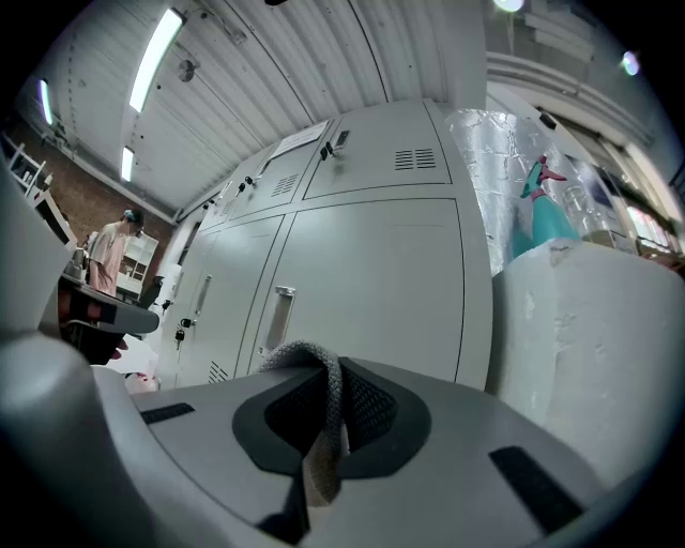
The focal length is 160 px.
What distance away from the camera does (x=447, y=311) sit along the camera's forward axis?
0.146 m

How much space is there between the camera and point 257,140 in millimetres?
1448

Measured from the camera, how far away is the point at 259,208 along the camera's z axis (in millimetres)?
363

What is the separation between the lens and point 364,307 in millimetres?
181

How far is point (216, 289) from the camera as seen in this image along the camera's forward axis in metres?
0.316

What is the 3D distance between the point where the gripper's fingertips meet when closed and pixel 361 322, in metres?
0.076

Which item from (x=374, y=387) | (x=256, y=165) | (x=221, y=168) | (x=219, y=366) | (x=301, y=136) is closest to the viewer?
(x=374, y=387)

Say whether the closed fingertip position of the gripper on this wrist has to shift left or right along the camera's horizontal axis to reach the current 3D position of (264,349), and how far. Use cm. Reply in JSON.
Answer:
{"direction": "left", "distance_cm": 10.5}

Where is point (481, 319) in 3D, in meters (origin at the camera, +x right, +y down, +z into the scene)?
(0.140, 0.042, 0.131)

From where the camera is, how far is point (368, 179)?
0.831 feet

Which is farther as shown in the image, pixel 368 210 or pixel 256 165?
pixel 256 165

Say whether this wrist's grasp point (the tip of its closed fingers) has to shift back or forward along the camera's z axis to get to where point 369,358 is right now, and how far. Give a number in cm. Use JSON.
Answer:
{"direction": "forward", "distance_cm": 5.3}

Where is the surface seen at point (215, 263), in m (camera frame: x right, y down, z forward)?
(-0.329, -0.036, 0.361)

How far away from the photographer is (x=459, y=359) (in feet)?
0.416

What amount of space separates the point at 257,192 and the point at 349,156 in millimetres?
284

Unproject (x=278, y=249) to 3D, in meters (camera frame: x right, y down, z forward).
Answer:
(-0.111, -0.049, 0.272)

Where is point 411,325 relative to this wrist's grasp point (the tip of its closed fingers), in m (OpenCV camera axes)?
(0.079, -0.003, 0.049)

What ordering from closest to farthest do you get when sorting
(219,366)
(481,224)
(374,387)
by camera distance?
(374,387) < (481,224) < (219,366)

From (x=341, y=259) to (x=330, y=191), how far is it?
152 mm

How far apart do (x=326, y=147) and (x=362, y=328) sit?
1.207 ft

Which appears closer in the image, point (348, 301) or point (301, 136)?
point (348, 301)

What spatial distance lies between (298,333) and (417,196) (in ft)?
0.827

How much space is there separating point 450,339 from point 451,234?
0.395ft

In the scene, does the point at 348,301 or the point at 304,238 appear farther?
the point at 304,238

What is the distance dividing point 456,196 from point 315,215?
8.71 inches

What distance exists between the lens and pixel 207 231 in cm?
48.8

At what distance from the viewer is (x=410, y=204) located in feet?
0.674
